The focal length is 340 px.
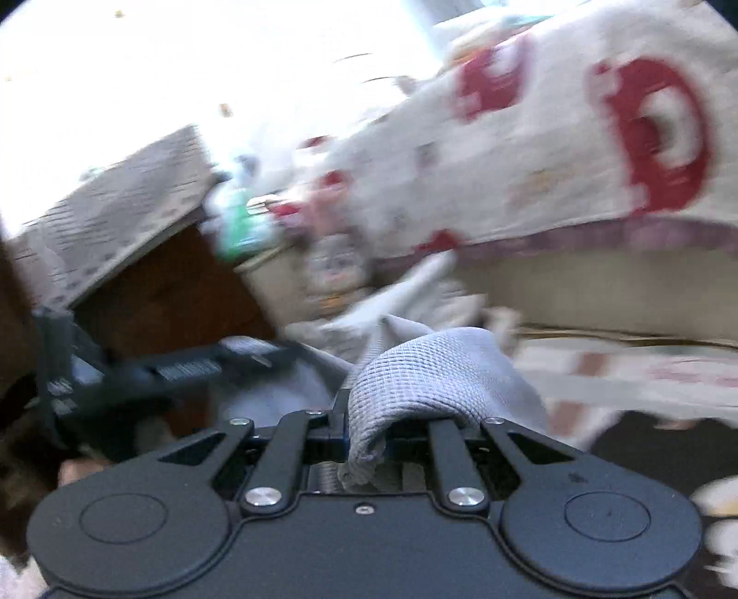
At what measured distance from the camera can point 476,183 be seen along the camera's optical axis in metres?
0.657

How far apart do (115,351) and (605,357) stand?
1004mm

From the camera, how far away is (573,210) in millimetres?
502

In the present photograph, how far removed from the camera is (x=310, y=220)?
1132 mm

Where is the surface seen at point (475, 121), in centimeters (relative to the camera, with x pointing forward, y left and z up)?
(57.6, -22.2, 39.1)

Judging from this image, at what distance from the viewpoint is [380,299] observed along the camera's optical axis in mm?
606

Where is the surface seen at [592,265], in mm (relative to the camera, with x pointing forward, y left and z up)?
(535, -429, 97)

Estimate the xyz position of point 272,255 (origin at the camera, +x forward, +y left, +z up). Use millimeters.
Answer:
(1126, 311, 212)

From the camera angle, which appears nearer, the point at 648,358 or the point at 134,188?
the point at 648,358

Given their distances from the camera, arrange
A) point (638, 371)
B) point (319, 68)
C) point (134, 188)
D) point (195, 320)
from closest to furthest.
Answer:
point (638, 371) < point (134, 188) < point (195, 320) < point (319, 68)

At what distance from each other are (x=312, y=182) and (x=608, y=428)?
1.179m

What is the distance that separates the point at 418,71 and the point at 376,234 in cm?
107.1

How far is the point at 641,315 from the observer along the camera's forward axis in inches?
19.14

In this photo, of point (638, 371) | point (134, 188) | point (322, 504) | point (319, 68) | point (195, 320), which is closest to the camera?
point (322, 504)

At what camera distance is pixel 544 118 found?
1.476 feet

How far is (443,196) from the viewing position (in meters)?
0.753

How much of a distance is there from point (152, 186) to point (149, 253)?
0.175 meters

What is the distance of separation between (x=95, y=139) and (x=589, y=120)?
1799 millimetres

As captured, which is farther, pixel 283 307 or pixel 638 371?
pixel 283 307

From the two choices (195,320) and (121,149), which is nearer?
(195,320)

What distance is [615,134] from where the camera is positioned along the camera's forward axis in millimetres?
361

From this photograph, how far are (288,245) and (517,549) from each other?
46.81 inches

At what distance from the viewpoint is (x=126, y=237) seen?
0.569m
